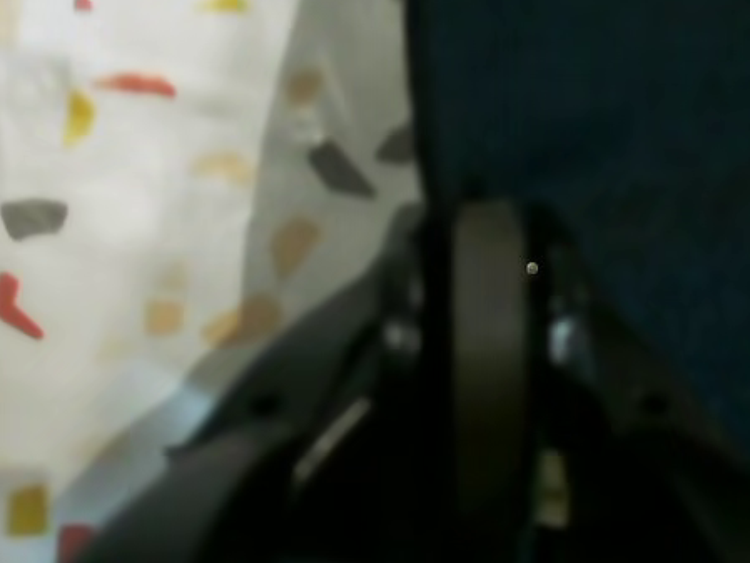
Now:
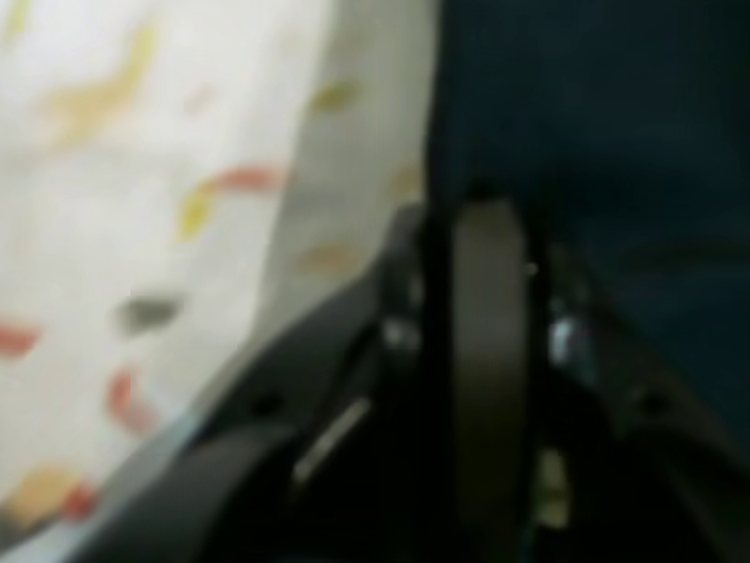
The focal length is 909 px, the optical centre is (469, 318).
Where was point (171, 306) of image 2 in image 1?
[60, 210]
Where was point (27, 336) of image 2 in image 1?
out of view
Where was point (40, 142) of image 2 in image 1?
out of view
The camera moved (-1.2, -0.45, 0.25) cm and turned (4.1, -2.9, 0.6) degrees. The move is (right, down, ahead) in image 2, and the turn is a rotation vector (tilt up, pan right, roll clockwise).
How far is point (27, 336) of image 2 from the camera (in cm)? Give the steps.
Match in image 1: out of view, so can't triangulate
Estimated depth: about 15.4 cm
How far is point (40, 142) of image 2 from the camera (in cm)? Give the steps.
Match in image 1: out of view, so can't triangulate
Estimated depth: about 15.7 cm
